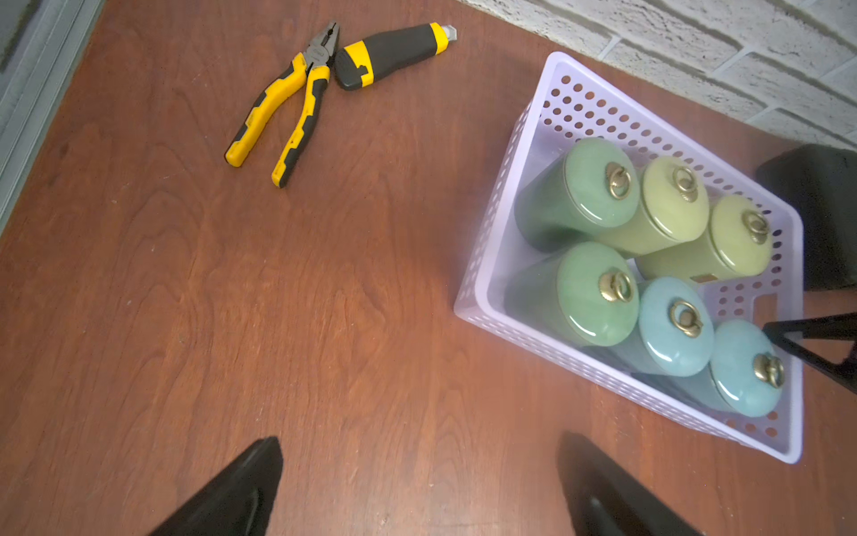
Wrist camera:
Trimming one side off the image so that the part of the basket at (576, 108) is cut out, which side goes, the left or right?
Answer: right
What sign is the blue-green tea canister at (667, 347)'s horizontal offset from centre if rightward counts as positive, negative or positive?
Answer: positive
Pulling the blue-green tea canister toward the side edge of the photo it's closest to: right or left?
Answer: right
